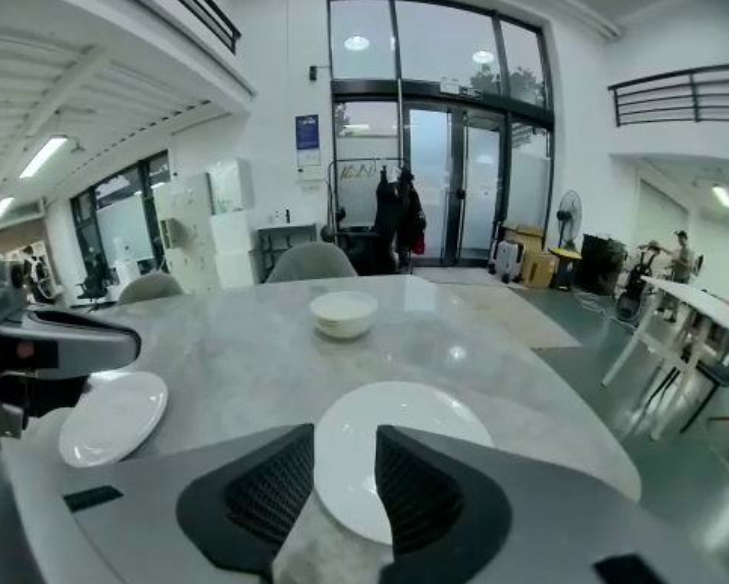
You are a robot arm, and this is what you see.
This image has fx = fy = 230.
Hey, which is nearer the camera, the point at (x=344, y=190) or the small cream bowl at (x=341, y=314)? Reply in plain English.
The closer one is the small cream bowl at (x=341, y=314).

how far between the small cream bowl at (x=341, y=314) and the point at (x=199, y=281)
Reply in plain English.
About 127.3in, straight-line.

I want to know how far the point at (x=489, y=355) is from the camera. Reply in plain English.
11.6in or so.

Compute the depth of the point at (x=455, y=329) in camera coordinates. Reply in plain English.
I'd estimate 14.2in.

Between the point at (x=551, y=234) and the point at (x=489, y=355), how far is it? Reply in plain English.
I get 165.3in.

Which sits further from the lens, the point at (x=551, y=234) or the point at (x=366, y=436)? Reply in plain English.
The point at (x=551, y=234).

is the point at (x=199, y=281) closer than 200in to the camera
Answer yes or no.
yes

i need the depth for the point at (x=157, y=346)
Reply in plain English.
It's about 11.8in away.

